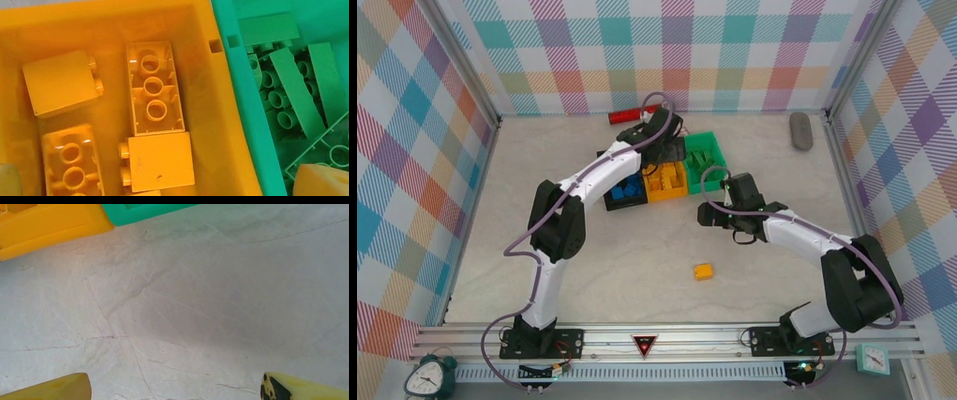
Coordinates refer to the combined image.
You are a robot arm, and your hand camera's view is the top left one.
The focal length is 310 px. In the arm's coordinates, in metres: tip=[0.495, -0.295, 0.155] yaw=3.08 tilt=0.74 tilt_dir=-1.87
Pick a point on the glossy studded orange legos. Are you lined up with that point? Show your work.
Glossy studded orange legos: pixel (153, 88)
Where the gripper would land if it went straight down: (122, 164)
Gap right in the picture ≈ 0.018 m
Gap up in the picture ≈ 0.047 m
Picture right, in the arm's axes = (cos(yaw), sin(yaw)) = (cos(3.08), sin(3.08)) = (-0.998, 0.062)
Picture up, in the arm's axes = (-sin(yaw), cos(yaw)) = (-0.062, -0.998)
Move = gap right · picture right + gap up · picture up = 0.018 · (-0.998, 0.062) + 0.047 · (-0.062, -0.998) = (-0.021, -0.046) m
Goal = tip + move = (0.495, -0.295) + (-0.021, -0.046) = (0.474, -0.341) m
Length of the move = √((-0.021)² + (-0.046)²) = 0.051 m
Lined up (within 0.02 m)? 0.051 ≥ 0.02, so no
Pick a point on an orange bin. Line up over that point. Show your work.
Orange bin: pixel (3, 24)
Where the gripper would land if it went straight down: (122, 164)
Gap right in the picture ≈ -0.063 m
Gap up in the picture ≈ 0.066 m
Picture right, in the arm's axes = (cos(yaw), sin(yaw)) = (cos(3.08), sin(3.08)) = (-0.998, 0.062)
Picture up, in the arm's axes = (-sin(yaw), cos(yaw)) = (-0.062, -0.998)
Move = gap right · picture right + gap up · picture up = -0.063 · (-0.998, 0.062) + 0.066 · (-0.062, -0.998) = (0.059, -0.070) m
Goal = tip + move = (0.495, -0.295) + (0.059, -0.070) = (0.554, -0.365) m
Length of the move = √(0.059² + (-0.070)²) = 0.092 m
Already lined up (within 0.02 m)? 0.092 ≥ 0.02, so no
